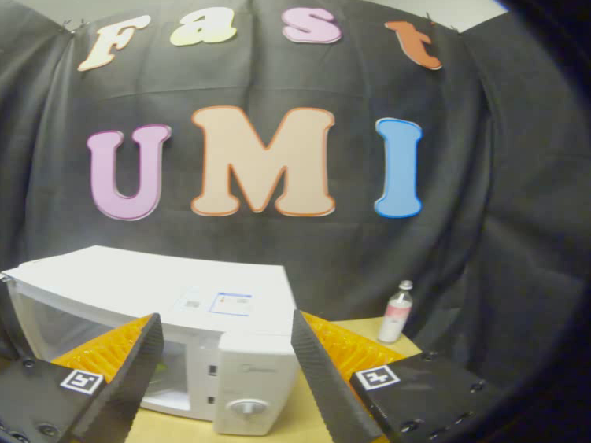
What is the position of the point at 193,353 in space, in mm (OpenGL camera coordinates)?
(-99, -167, -225)

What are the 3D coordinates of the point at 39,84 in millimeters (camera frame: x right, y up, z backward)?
(-957, 638, -443)

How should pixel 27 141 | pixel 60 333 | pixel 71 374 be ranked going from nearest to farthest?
1. pixel 71 374
2. pixel 60 333
3. pixel 27 141

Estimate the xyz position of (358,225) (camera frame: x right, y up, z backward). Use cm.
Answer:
(17.3, -1.3, -67.3)

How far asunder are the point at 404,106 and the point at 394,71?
0.149 m

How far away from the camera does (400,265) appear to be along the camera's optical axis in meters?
0.708

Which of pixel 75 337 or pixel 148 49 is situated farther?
pixel 148 49

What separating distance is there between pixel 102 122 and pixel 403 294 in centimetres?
103.3

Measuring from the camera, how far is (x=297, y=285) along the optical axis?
0.673 meters

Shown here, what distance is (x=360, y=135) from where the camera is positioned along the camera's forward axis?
0.648 metres

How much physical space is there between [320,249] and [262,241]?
15.6cm

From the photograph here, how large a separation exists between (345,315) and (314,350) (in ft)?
2.161

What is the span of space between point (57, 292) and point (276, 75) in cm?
75.8

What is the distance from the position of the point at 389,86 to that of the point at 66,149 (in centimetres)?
109.5

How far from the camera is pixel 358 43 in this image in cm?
62.6

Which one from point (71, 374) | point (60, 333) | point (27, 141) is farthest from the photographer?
point (27, 141)

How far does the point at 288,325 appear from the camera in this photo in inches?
9.73

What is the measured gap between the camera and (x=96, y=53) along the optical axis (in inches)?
20.70

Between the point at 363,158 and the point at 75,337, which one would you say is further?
the point at 363,158

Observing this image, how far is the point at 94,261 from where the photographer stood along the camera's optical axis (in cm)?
33.2

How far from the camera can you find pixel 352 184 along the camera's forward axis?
658 mm

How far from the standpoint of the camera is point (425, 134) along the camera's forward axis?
0.668 m

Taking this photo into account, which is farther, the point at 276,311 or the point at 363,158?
the point at 363,158
